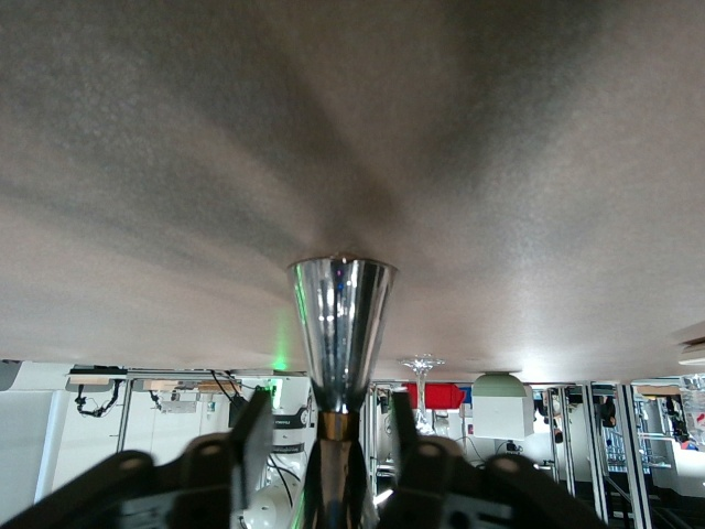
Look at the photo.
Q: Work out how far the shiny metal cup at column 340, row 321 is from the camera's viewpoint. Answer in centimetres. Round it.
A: 14 centimetres
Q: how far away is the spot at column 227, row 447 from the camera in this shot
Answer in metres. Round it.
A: 0.12 metres
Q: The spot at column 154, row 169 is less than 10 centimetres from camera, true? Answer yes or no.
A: Yes
